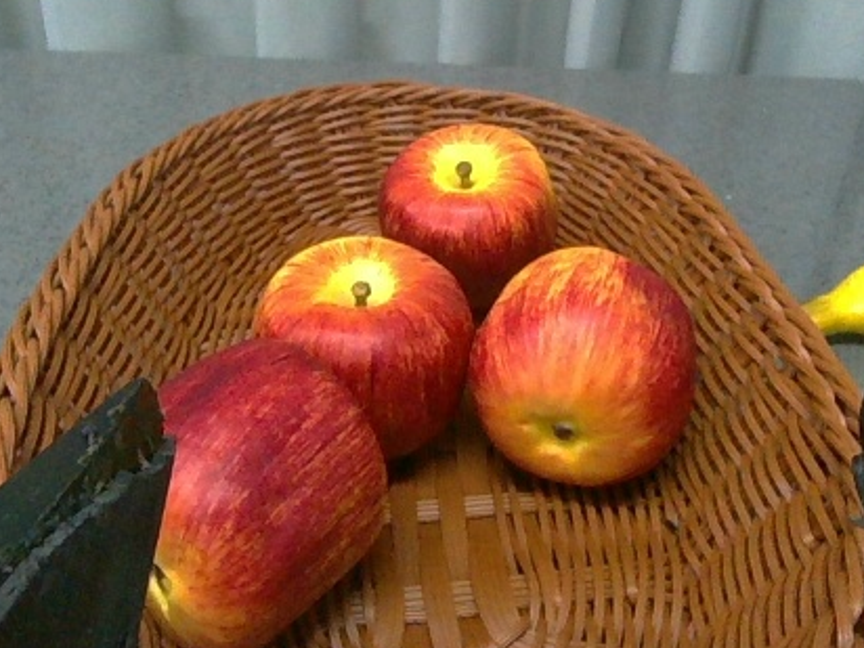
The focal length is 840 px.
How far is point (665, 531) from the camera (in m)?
0.249
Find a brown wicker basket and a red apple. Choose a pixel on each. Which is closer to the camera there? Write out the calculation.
Brown wicker basket: pixel (722, 579), depth ~ 22.4 cm
Red apple: pixel (368, 303), depth ~ 25.2 cm
Depths: 22.4 < 25.2
Closer to the camera: brown wicker basket
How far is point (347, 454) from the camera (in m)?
0.208
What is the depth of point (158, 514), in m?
0.099
